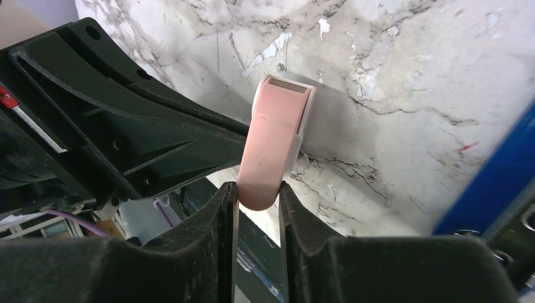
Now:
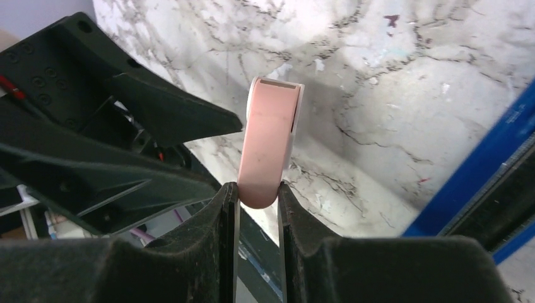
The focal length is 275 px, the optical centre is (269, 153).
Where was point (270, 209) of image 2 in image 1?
[274, 210]
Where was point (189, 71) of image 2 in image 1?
[177, 65]
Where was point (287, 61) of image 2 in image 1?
[285, 30]
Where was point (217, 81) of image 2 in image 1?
[207, 70]
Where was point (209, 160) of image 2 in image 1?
hidden
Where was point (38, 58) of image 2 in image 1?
moved
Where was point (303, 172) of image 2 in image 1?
[311, 159]
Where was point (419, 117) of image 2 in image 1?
[457, 65]
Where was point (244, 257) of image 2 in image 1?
[248, 270]
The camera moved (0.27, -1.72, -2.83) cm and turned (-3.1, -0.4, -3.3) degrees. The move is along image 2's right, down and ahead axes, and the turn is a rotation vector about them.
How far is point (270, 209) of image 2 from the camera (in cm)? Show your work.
In image 1: (274, 210)
Lens distortion: small
Corrected for the turn = (274, 210) rotated by (3.1, 0.4, 3.3) degrees = (273, 195)
Disparity in y = 195 − 209 = -14 px
Pixels from centre = 195 − 153 = 42 px
Depth = (focal length × move down − pixels from centre × move ahead) ÷ disparity = (275 × (-1.72) − 42 × (-2.83)) ÷ (-14) = (-473 − (-118.86)) ÷ (-14) = -354.14 ÷ (-14) = 25.3 cm
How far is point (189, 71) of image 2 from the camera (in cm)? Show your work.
In image 1: (177, 65)
Lens distortion: small
Corrected for the turn = (177, 65) rotated by (3.1, 0.4, 3.3) degrees = (183, 43)
Disparity in y = 43 − 71 = -28 px
Pixels from centre = 43 − 153 = -110 px
Depth = (focal length × move down − pixels from centre × move ahead) ÷ disparity = (275 × (-1.72) − (-110) × (-2.83)) ÷ (-28) = (-473 − 311.3) ÷ (-28) = -784.3 ÷ (-28) = 28.0 cm
